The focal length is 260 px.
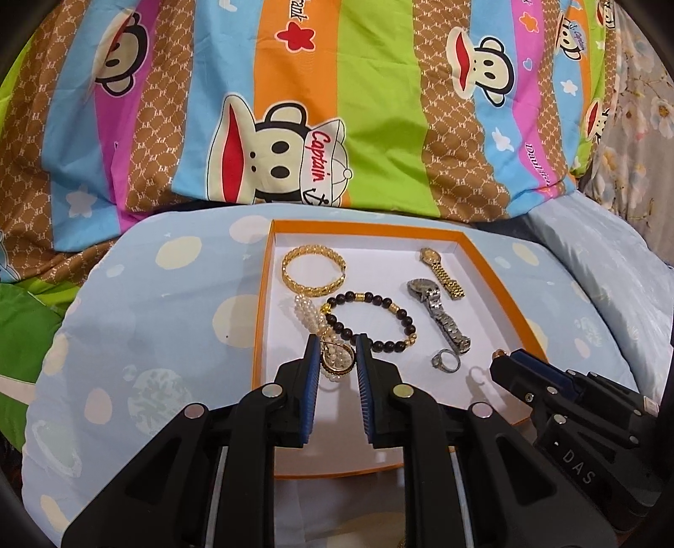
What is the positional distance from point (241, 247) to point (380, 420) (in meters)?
0.220

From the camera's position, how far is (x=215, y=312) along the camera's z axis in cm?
18.6

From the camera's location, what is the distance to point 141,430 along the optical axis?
107 millimetres

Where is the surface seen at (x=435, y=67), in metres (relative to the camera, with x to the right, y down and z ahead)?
(0.184, -0.383, 0.341)

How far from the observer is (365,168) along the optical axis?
15.11 inches

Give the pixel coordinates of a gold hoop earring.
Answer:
(337, 358)

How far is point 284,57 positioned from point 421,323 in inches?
16.00

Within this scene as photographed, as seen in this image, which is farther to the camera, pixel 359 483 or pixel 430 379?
pixel 430 379

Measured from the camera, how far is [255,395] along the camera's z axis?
0.230ft

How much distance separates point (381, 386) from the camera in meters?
0.082

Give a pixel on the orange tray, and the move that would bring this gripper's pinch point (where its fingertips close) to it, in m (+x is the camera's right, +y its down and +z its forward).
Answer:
[261, 320], offset (-0.049, -0.004, 0.035)

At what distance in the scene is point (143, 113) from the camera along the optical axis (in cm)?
29.0

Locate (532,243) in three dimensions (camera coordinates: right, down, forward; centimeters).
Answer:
(33.4, -5.1, 35.0)

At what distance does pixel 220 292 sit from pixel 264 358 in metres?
0.076

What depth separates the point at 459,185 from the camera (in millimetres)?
376

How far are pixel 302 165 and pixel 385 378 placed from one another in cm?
32.9

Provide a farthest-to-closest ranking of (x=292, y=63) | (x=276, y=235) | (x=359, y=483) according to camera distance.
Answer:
(x=292, y=63), (x=276, y=235), (x=359, y=483)

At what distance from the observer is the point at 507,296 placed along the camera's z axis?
0.197 meters

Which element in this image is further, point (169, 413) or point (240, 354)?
point (240, 354)
